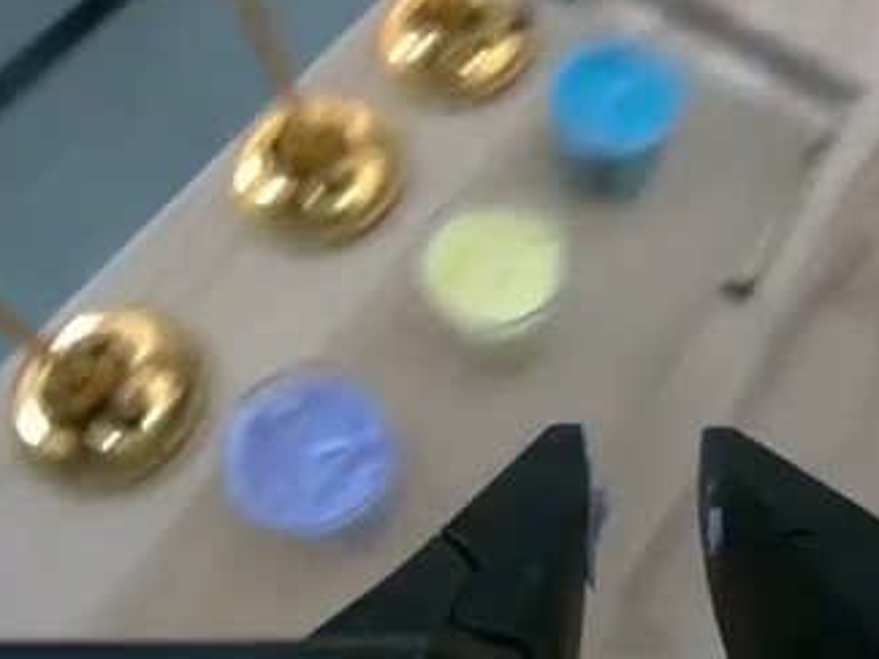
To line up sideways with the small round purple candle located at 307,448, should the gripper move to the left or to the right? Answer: Left
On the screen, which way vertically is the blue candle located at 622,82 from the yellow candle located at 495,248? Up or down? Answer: Up
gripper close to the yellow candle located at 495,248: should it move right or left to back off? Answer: Right
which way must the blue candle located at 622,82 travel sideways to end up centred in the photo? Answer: Left
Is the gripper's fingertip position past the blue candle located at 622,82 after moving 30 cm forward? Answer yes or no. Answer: Yes
